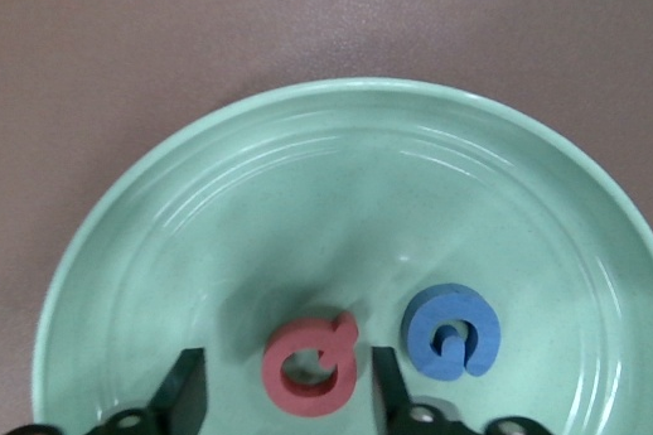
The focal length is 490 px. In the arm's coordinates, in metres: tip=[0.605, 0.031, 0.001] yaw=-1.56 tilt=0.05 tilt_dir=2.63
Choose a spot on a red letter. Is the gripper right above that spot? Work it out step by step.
Red letter: pixel (309, 363)
Going straight down, the gripper lands at: (287, 370)
Gap right in the picture ~ 0.007 m
Gap up in the picture ~ -0.001 m
Picture right, in the arm's axes = (cos(yaw), sin(yaw)) = (cos(-1.56), sin(-1.56)) = (0.011, -1.000)
Picture up, in the arm's axes = (-sin(yaw), cos(yaw)) = (1.000, 0.011)
Move = gap right * picture right + gap up * picture up = 0.007 * (0.011, -1.000) + (-0.001) * (1.000, 0.011) = (-0.001, -0.007) m
New position = tip + move = (0.605, 0.031) + (-0.001, -0.007) = (0.604, 0.024) m
Distance to move = sqrt((-0.001)**2 + (-0.007)**2) = 0.007 m
Lined up (within 0.02 m)? 0.007 < 0.02, so yes
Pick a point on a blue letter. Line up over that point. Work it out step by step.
Blue letter: pixel (450, 332)
Going straight down, the gripper lands at: (287, 370)
Gap right in the picture ~ 0.055 m
Gap up in the picture ~ 0.011 m
Picture right, in the arm's axes = (cos(yaw), sin(yaw)) = (cos(-1.56), sin(-1.56)) = (0.011, -1.000)
Picture up, in the arm's axes = (-sin(yaw), cos(yaw)) = (1.000, 0.011)
Move = gap right * picture right + gap up * picture up = 0.055 * (0.011, -1.000) + 0.011 * (1.000, 0.011) = (0.012, -0.055) m
New position = tip + move = (0.605, 0.031) + (0.012, -0.055) = (0.617, -0.024) m
Distance to move = sqrt(0.012**2 + (-0.055)**2) = 0.056 m
Already lined up (within 0.02 m)? 0.056 >= 0.02, so no
